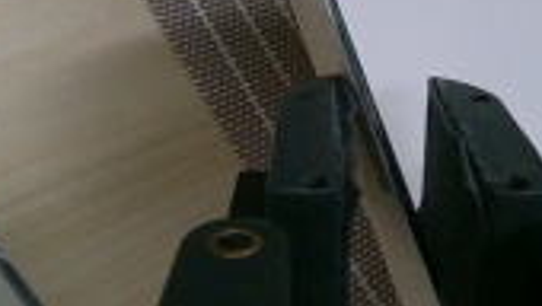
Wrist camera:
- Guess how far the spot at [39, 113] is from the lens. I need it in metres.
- About 0.153 metres.
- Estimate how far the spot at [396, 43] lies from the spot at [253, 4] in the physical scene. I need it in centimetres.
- About 6.0 centimetres.
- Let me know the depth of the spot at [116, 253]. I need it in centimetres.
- About 14.9 centimetres.
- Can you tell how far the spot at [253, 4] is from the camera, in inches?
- About 7.6 inches.
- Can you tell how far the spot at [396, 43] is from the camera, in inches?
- About 5.7 inches.
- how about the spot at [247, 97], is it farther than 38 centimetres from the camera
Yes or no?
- No.
